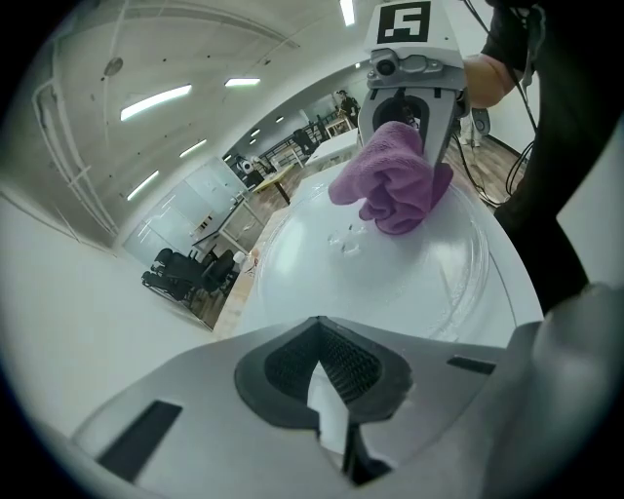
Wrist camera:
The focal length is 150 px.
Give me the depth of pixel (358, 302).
13.9 cm

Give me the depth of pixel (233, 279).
195.6 cm

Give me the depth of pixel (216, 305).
220.4 cm

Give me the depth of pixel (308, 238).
21.6 cm

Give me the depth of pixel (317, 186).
32.5 cm

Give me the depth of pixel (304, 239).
21.9 cm

